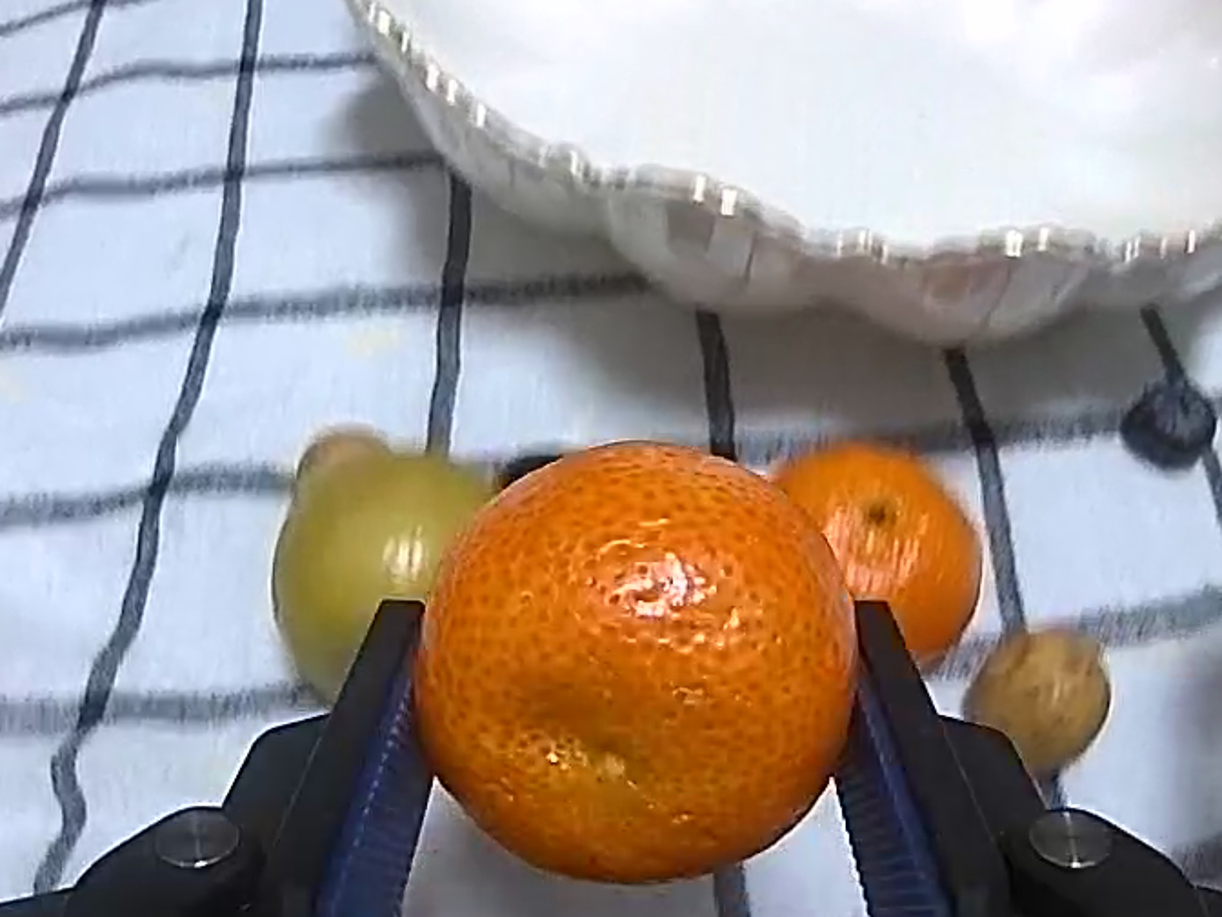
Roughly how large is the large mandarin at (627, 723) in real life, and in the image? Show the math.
Real span ~ 4.2 cm
Edges: (608, 881), (663, 444)
Apparent span = sqrt((663 - 608)**2 + (881 - 444)**2) = 440 px
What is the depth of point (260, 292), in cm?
26.8
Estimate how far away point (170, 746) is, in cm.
18.7
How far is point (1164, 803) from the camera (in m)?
0.19
